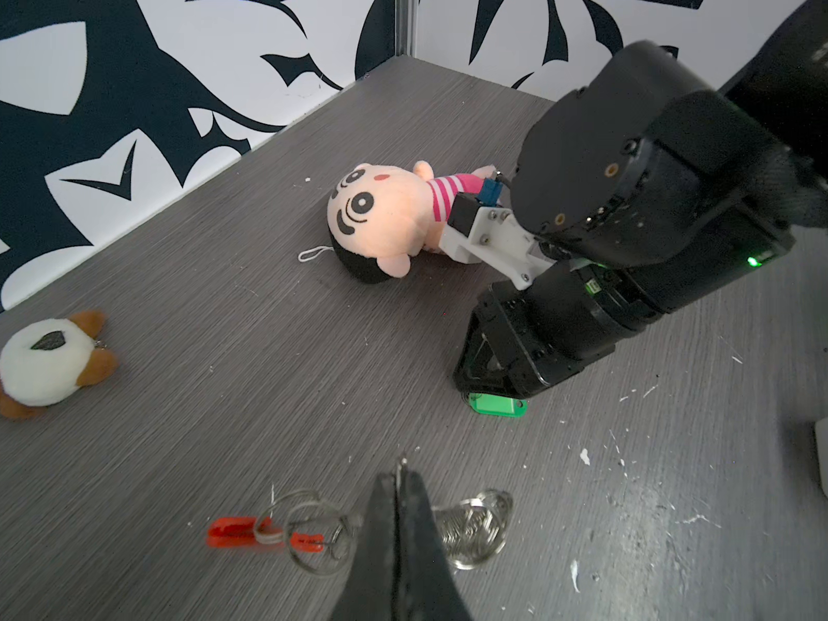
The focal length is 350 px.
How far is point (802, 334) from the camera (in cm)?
34.1
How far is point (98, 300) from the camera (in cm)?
35.6
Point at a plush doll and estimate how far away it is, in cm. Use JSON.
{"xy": [53, 358], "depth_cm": 28.2}
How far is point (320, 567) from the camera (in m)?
0.234
